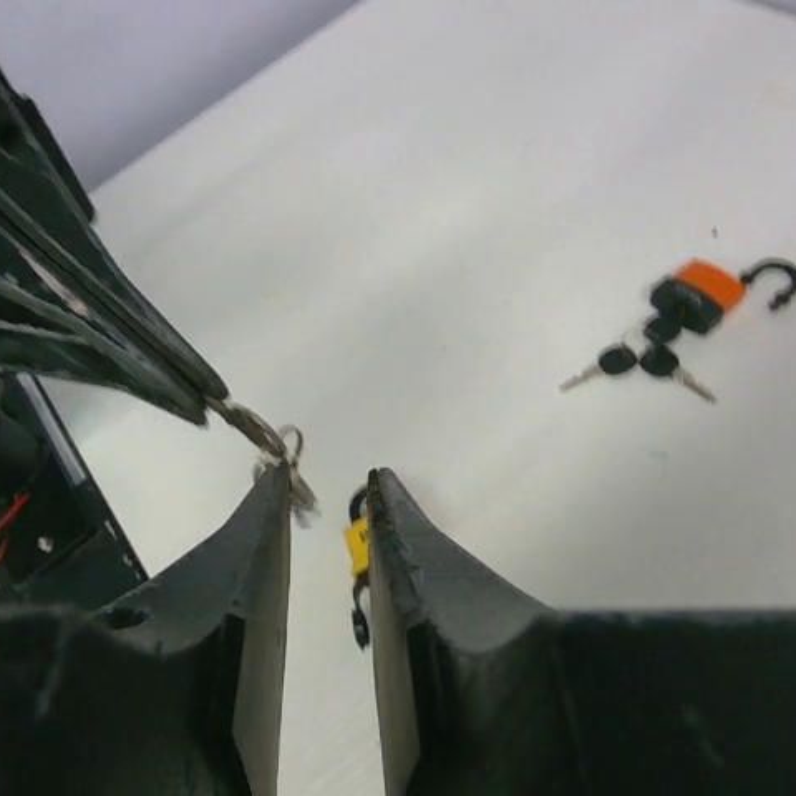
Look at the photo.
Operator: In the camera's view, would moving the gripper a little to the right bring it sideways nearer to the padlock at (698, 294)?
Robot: yes
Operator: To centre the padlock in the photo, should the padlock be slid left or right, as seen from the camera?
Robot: left
